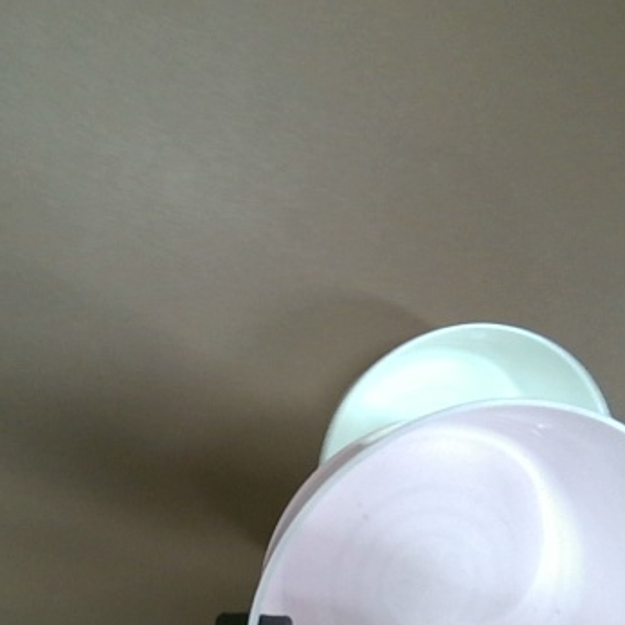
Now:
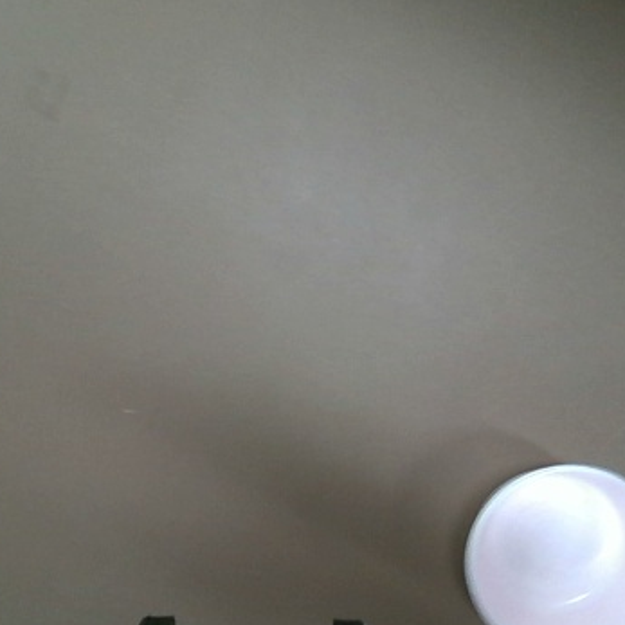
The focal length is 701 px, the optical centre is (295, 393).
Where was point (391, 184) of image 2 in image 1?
out of view
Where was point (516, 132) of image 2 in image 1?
out of view
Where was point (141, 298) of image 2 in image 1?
out of view
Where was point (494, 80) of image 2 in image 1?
out of view
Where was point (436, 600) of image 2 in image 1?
hidden
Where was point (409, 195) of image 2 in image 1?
out of view
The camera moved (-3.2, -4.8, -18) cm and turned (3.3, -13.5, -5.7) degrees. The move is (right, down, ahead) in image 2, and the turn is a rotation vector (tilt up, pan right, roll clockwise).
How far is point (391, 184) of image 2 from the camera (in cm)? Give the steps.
In image 1: out of view, so can't triangulate
Depth ≈ 45.0 cm
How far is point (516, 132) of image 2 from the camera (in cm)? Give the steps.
In image 1: out of view, so can't triangulate
Depth ≈ 44.0 cm
